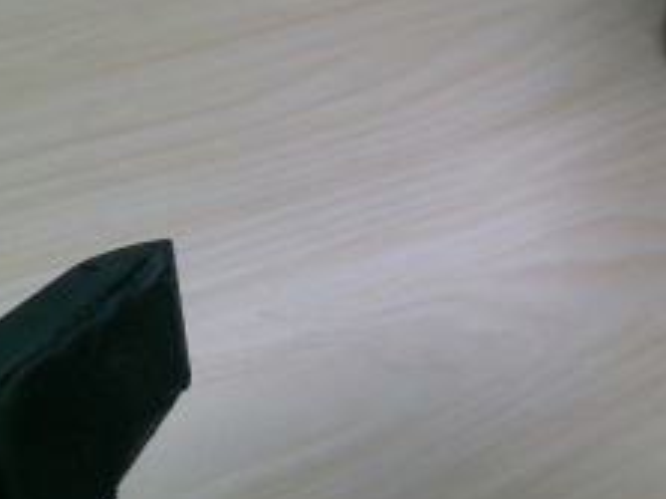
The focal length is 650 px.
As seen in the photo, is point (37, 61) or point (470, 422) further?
point (37, 61)

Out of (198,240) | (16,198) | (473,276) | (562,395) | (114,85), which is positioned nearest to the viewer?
(562,395)

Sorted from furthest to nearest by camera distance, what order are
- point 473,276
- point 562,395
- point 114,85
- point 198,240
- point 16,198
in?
point 114,85 > point 16,198 > point 198,240 > point 473,276 > point 562,395

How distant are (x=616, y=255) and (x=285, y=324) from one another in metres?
0.111

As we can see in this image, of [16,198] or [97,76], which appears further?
[97,76]

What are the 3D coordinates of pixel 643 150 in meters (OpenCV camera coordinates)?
(0.115, -0.037, 0.226)

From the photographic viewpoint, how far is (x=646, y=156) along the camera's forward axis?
22.4cm

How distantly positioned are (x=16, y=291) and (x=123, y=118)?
0.250ft

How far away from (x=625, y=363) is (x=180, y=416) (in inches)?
5.25

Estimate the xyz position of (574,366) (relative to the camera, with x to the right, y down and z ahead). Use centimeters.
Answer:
(7.3, 3.6, 18.9)

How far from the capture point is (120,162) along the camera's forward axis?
25.5 centimetres

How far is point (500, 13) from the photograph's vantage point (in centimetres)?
27.1

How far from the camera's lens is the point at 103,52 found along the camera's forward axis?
11.32 inches

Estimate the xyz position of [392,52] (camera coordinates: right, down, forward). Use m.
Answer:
(0.025, -0.082, 0.267)

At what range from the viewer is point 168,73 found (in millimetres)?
276

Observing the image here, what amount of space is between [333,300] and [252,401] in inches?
1.55

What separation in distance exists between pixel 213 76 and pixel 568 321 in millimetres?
171

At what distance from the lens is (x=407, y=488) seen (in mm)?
180

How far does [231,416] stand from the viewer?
19.8cm

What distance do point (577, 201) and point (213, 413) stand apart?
138mm

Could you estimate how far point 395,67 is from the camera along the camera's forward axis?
0.262 metres

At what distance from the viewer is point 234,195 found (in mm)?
240

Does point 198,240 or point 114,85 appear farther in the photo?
point 114,85
